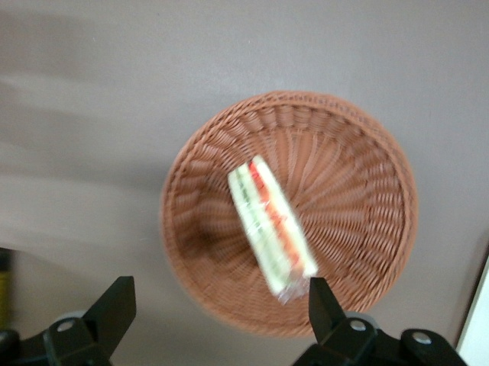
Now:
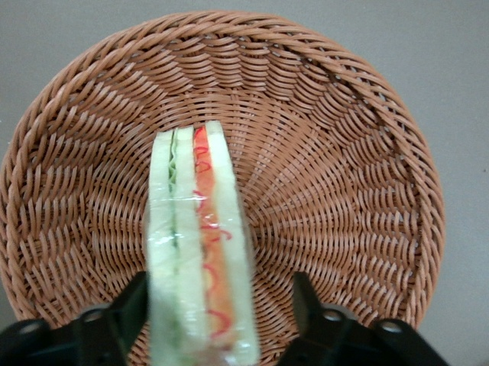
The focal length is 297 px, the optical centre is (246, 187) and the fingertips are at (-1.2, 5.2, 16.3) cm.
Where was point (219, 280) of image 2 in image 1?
[287, 240]
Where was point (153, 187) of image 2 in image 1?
[239, 205]
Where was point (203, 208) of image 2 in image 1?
[268, 208]
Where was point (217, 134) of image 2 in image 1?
[261, 163]
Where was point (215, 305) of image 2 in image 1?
[289, 251]
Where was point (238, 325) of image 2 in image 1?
[302, 257]
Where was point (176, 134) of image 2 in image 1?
[239, 171]
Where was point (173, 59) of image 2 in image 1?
[224, 132]
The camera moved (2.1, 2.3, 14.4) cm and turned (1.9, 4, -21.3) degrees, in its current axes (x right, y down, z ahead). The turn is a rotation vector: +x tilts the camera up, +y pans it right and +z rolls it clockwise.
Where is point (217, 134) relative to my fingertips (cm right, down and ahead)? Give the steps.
Same point in image 1: (261, 163)
Lens distortion: small
With the camera's turn undone = (261, 163) rotated by (-1.9, -4, 21.3) degrees = (247, 176)
Disparity in y = 176 − 134 = 42 px
Pixels from centre = 176 − 187 = -11 px
Depth = (focal length × move down − pixels from centre × move ahead) ÷ disparity = (297 × 2.3 − (-11) × 14.4) ÷ 42 = (683.1 − (-158.4)) ÷ 42 = 841.5 ÷ 42 = 20.0 cm
Right of the camera = (x − centre x) × depth ÷ focal length = (217 − 246) × 20.0 ÷ 297 = -2.0 cm
Down from the camera = (y − centre y) × depth ÷ focal length = (134 − 187) × 20.0 ÷ 297 = -3.6 cm
Offset = (right, down, depth) − fingertips = (-2.0, -3.6, 20.0) − (-1.2, 5.2, 16.3) = (-0.8, -8.8, 3.7) cm
Would closing now pinch that exact spot? no
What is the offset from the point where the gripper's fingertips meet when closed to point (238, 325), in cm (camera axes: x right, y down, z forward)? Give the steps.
Same point in image 1: (302, 257)
Lens distortion: small
With the camera's turn undone = (302, 257) rotated by (-1.9, -4, 21.3) degrees = (251, 279)
Disparity in y = 279 − 325 = -46 px
Pixels from centre = 279 − 187 = 92 px
Depth = (focal length × move down − pixels from centre × move ahead) ÷ disparity = (297 × 2.3 − 92 × 14.4) ÷ (-46) = (683.1 − 1324.8) ÷ (-46) = -641.7 ÷ (-46) = 14.0 cm
Right of the camera = (x − centre x) × depth ÷ focal length = (238 − 246) × 14.0 ÷ 297 = -0.4 cm
Down from the camera = (y − centre y) × depth ÷ focal length = (325 − 187) × 14.0 ÷ 297 = 6.5 cm
Offset = (right, down, depth) − fingertips = (-0.4, 6.5, 14.0) − (-1.2, 5.2, 16.3) = (0.8, 1.3, -2.3) cm
Would closing now pinch that exact spot? maybe
